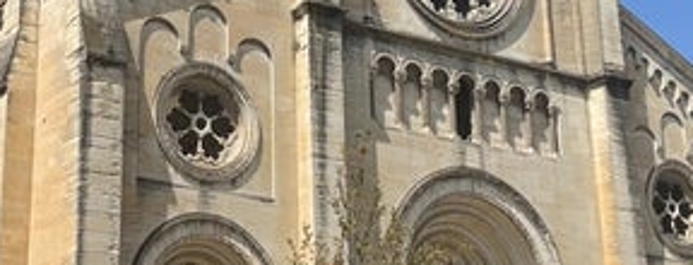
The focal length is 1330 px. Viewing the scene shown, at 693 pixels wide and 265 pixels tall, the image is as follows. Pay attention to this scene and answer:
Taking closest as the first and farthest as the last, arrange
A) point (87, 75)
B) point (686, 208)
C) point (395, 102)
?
point (87, 75) → point (395, 102) → point (686, 208)

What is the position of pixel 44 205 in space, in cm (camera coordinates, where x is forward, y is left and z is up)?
(2005, 459, -113)

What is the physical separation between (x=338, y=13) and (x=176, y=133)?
3.72 m

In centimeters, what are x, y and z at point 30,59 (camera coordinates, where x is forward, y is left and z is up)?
(2135, 515, 119)

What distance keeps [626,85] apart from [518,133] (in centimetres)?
281

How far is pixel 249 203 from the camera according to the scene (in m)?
21.2

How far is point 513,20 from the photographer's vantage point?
26.3m

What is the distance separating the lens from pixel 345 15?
23259 millimetres

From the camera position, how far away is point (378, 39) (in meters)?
23.8

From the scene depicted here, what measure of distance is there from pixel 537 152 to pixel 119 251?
31.2 ft

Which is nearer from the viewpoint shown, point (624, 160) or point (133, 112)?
point (133, 112)

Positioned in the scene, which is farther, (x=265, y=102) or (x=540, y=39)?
(x=540, y=39)

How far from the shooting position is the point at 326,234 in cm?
2135

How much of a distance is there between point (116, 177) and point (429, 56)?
23.9 feet

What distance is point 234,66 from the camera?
21.9 metres

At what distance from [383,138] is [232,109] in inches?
115

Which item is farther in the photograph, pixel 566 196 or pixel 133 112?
pixel 566 196

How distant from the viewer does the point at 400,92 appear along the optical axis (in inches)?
940

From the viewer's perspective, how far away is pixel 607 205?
84.8 ft

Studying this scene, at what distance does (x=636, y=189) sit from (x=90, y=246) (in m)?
12.3

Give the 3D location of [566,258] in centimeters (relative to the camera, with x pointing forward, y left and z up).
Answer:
(2511, -401, -231)

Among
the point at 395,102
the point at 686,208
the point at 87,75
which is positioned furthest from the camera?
the point at 686,208

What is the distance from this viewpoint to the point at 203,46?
21667 millimetres
